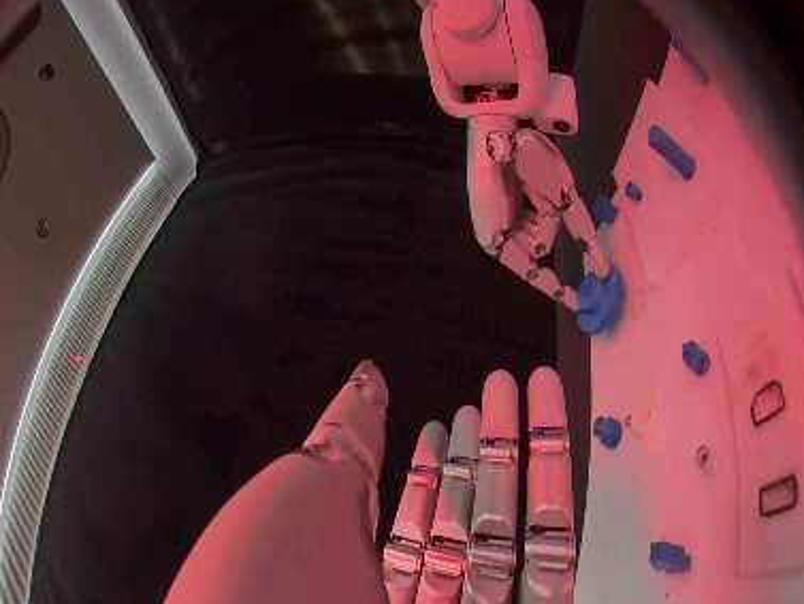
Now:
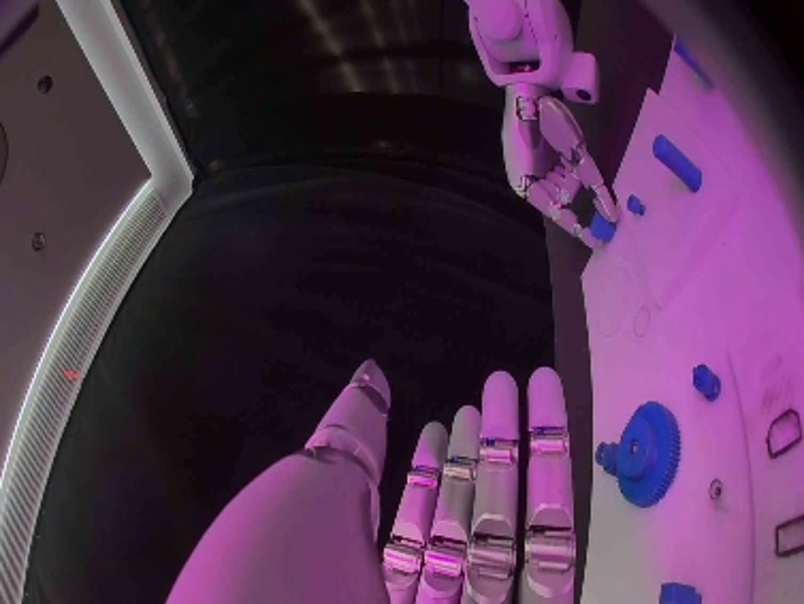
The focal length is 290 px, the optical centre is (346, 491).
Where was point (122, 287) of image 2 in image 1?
[126, 272]
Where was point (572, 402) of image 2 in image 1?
[569, 382]
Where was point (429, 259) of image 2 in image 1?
[433, 245]
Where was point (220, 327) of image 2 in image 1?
[226, 310]
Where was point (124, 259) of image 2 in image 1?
[129, 244]
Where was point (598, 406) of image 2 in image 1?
[594, 386]
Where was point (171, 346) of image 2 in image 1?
[177, 330]
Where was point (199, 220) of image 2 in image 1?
[203, 206]
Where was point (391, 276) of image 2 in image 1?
[395, 261]
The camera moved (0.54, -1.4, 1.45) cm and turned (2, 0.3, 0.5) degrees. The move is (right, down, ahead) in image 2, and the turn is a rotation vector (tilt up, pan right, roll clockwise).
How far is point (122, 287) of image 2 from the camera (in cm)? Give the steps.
In image 1: (126, 272)
Lens distortion: too large to triangulate
Estimated depth ≈ 101.5 cm
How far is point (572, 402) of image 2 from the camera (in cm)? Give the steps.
In image 1: (569, 382)
Lens distortion: too large to triangulate
Estimated depth ≈ 25.5 cm
